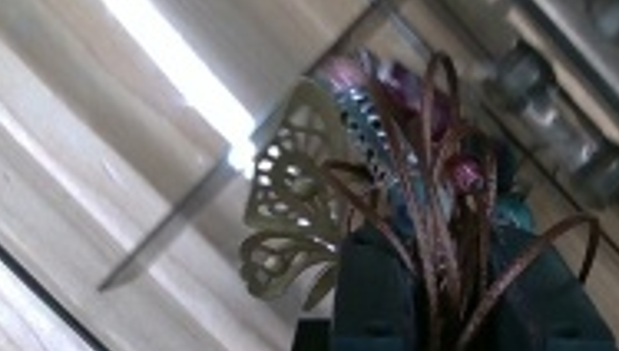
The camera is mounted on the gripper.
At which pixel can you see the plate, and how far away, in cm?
No plate in view.
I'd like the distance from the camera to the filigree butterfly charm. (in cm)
15.5 centimetres.
